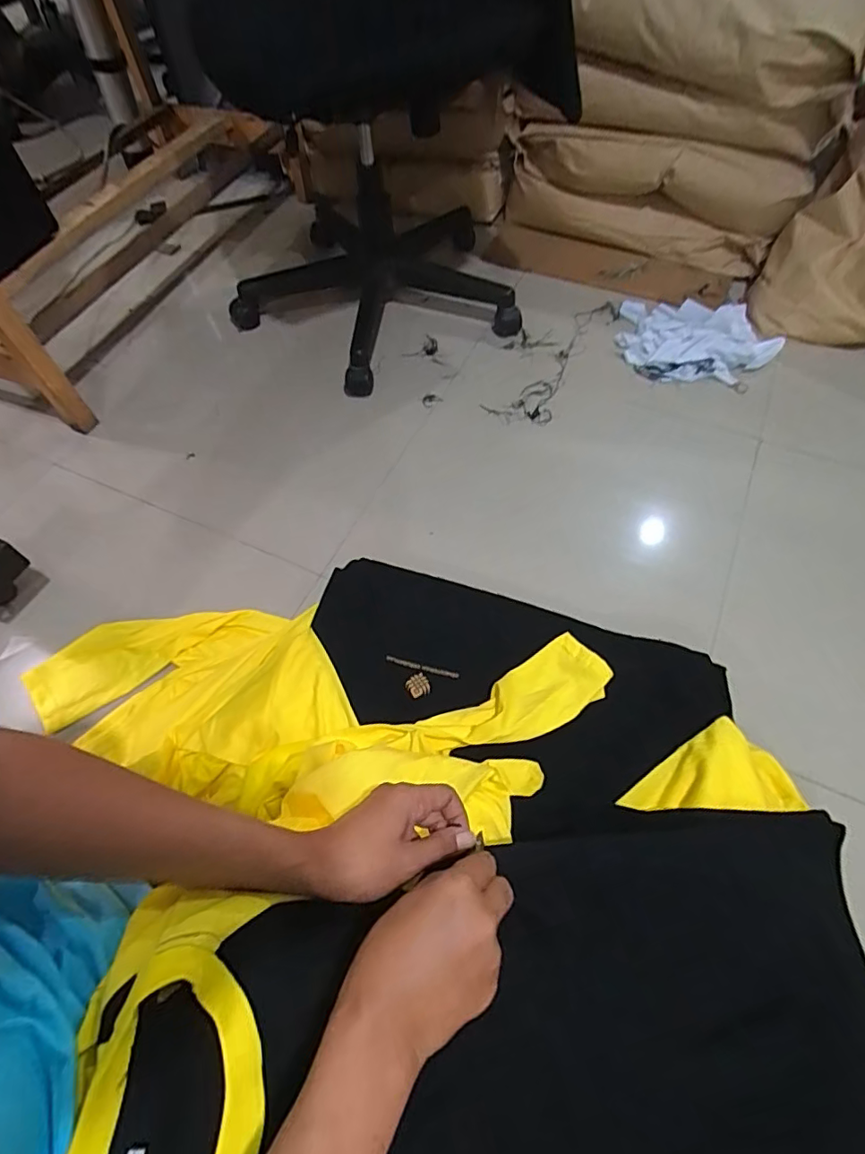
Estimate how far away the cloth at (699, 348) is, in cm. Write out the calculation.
Opposite edges: (616, 336), (783, 348)
Physical span ≈ 35.4 cm
Span in the image = √((783 − 616)² + (348 − 336)²) = 167 px
Focal length ≈ 530 px
Distance from the camera = focal length × physical span / span in the image = 530 × 35.4 / 167 = 112.3 cm
